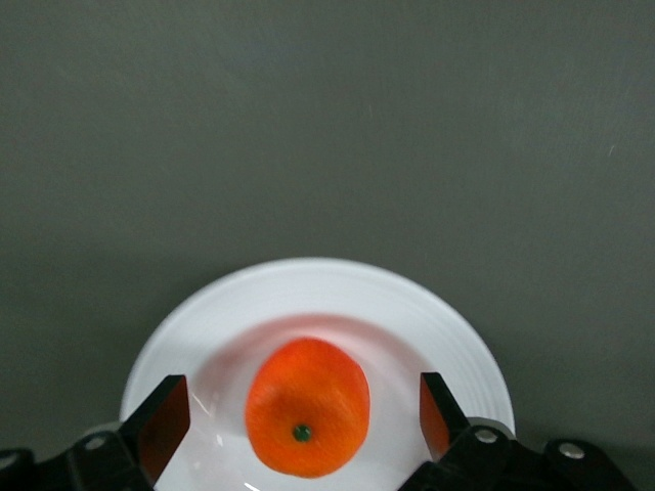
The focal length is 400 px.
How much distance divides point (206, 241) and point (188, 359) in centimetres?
6.9

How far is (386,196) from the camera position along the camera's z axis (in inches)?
9.23

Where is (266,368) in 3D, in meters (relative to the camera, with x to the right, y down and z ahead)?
(-0.034, 0.063, 0.209)

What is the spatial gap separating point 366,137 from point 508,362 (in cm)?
16.6

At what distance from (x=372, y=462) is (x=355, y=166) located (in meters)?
0.18

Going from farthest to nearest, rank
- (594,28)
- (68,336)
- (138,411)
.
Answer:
(68,336) → (594,28) → (138,411)

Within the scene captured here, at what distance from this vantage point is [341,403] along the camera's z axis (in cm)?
19.3

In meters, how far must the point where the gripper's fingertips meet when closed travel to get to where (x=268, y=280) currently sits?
0.08

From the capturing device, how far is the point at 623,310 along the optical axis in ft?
0.81

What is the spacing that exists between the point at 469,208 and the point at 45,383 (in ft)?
0.94

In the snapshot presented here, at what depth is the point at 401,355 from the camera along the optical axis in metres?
0.23

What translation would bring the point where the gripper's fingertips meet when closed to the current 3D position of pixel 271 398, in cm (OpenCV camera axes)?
(-1.8, 1.0, 2.8)

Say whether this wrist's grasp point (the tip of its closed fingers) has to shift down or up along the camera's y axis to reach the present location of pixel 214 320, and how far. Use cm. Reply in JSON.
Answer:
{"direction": "up", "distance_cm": 2.2}

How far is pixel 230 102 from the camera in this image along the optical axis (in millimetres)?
226

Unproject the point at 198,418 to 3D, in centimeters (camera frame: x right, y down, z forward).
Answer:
(-8.0, 10.2, 23.8)

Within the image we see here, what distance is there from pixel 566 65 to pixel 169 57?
0.23 m

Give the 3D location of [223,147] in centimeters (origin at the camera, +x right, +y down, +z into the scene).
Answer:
(-6.2, -5.9, 23.0)

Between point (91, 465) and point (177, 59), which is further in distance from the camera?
point (177, 59)

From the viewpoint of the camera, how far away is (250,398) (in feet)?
0.66

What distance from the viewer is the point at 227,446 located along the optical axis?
0.804 feet

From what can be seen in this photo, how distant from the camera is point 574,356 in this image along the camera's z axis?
0.25 meters

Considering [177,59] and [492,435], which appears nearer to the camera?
[492,435]

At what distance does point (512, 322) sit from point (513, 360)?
25 mm

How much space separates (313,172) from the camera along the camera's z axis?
0.761 feet

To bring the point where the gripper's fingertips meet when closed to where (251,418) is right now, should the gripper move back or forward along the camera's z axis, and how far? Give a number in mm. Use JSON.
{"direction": "forward", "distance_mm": 30}

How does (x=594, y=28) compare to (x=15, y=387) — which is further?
(x=15, y=387)

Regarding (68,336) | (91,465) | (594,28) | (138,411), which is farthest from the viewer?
(68,336)
